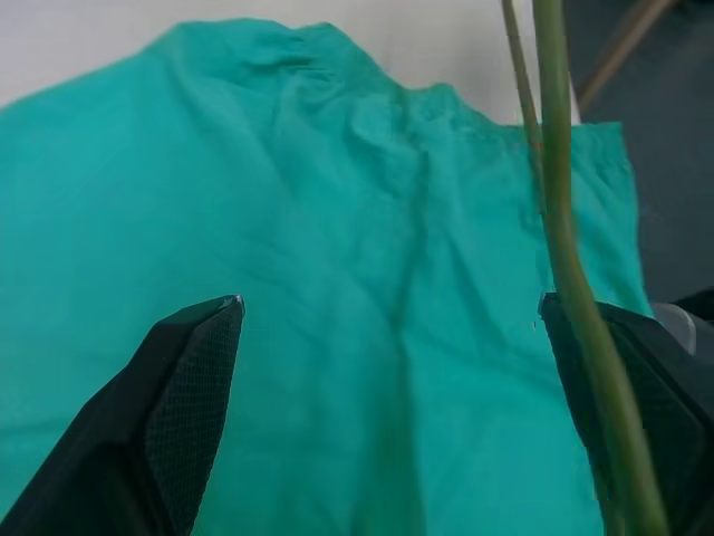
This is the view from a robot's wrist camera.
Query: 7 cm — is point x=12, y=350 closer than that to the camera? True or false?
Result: False.
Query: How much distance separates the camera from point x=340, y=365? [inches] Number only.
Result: 6.8
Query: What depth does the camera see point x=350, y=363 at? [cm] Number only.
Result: 17.4
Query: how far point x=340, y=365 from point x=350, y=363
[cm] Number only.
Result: 0.4
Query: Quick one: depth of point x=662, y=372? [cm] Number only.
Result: 6.7
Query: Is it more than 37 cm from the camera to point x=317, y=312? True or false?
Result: False.
